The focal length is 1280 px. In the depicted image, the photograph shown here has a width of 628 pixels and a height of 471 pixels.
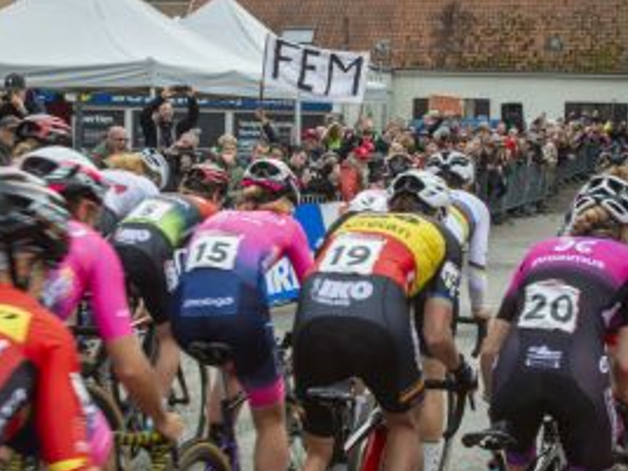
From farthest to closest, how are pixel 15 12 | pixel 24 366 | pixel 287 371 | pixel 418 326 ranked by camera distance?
pixel 15 12
pixel 287 371
pixel 418 326
pixel 24 366

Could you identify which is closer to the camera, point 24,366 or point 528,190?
point 24,366

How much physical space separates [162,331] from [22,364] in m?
4.65

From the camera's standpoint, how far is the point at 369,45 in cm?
5406

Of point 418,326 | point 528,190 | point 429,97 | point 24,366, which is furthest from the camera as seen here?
point 429,97

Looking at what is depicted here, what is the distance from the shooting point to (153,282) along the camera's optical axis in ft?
23.6

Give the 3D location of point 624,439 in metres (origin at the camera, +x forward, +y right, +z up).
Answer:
(5.48, 1.34, -0.88)

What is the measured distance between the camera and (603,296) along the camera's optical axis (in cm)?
475

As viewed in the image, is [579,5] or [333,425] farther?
[579,5]

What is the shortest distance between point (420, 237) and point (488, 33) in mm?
49575

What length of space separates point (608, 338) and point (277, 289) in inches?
295

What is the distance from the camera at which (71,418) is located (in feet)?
9.99

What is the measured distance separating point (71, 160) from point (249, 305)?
124 cm

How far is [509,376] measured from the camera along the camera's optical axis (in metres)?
4.62

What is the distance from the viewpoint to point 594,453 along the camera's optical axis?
4.56 metres

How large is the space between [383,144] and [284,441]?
55.7 feet

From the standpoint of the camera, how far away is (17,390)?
301 cm

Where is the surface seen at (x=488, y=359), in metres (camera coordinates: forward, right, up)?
(5.36, 0.73, -0.52)

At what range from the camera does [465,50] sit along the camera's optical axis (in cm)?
5345

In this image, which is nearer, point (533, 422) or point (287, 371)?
point (533, 422)

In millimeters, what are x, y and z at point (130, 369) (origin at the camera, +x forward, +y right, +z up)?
(4359, -625, -454)

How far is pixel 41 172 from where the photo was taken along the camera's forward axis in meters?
5.85

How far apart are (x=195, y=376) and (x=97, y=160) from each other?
4193 millimetres
